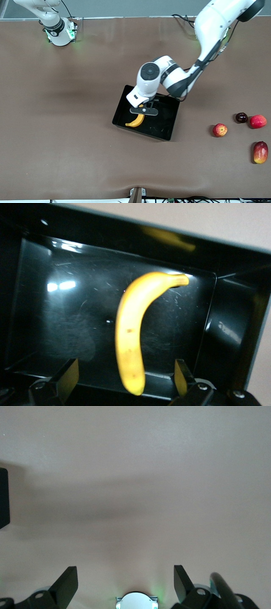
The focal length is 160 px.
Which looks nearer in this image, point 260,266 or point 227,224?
point 260,266

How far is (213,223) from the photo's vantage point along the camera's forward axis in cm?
24.9

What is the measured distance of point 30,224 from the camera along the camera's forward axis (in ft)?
0.682

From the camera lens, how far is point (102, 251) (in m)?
0.247

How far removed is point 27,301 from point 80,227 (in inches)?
5.70

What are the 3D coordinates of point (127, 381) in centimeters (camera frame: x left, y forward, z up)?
(1.3, 22.5, -10.4)

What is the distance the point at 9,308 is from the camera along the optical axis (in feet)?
0.795

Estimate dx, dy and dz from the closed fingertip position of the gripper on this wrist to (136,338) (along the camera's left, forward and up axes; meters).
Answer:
(-0.009, 0.056, 0.019)

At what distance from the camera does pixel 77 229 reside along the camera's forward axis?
0.645 feet

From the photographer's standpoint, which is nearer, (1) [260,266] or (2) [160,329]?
(1) [260,266]

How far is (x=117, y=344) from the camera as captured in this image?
21.9cm

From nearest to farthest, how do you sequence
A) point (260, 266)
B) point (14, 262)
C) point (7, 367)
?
point (260, 266), point (14, 262), point (7, 367)

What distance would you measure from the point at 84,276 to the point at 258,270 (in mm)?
227

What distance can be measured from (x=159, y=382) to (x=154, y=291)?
15.3cm

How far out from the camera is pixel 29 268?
0.245 metres

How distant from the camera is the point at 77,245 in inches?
9.64

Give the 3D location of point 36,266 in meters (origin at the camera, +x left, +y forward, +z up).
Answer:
(0.151, 0.246, 0.059)

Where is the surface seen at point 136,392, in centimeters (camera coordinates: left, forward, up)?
(0.0, 23.2, -12.2)

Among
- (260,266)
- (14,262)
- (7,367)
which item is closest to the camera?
(260,266)

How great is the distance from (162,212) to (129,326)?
0.177 m

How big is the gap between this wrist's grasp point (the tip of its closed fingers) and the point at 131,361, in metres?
0.058

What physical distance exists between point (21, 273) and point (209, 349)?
0.306 meters

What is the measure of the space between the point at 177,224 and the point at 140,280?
0.354 ft

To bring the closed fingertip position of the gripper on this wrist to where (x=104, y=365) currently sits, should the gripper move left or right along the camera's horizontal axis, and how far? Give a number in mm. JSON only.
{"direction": "left", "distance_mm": 41}

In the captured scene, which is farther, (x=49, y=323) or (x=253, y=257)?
(x=49, y=323)

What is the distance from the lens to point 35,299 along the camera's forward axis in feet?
0.819

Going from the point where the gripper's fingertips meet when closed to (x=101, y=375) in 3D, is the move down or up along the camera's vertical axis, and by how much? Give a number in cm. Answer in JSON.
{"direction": "down", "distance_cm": 4.9}
